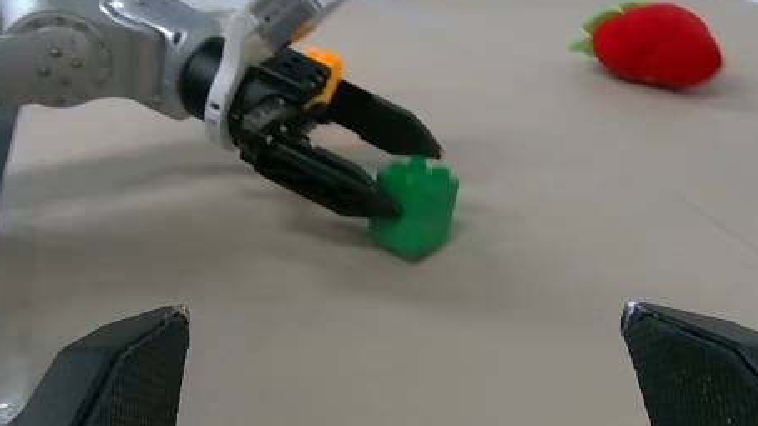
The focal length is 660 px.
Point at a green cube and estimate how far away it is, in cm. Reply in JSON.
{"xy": [424, 189], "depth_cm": 32.4}
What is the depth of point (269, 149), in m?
0.328
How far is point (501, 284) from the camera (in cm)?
31.1
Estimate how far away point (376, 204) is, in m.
0.326
